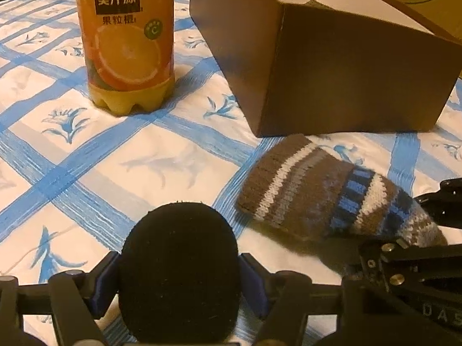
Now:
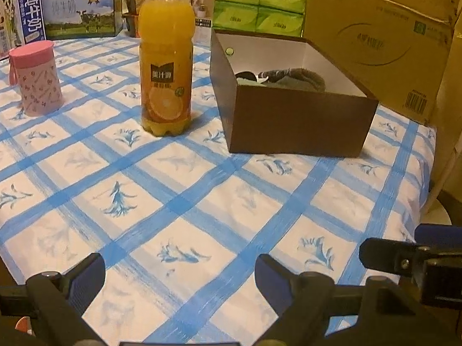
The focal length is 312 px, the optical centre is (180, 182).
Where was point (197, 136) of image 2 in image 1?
[190, 109]
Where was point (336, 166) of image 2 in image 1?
[420, 150]
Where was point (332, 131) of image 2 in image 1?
[414, 94]
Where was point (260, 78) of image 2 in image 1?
hidden
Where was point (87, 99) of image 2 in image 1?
[9, 68]
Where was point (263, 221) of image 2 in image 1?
hidden
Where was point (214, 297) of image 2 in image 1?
out of view
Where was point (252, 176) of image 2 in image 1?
hidden
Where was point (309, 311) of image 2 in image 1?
on the gripper
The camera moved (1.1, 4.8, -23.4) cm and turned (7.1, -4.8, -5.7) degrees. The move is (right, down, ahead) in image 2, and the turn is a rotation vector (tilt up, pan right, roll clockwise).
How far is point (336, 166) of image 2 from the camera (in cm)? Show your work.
In image 1: (420, 150)
Lens distortion: too large to triangulate
Estimated depth ≈ 45.6 cm
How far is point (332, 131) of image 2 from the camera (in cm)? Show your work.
In image 1: (414, 94)
Lens distortion: too large to triangulate
Estimated depth ≈ 45.4 cm
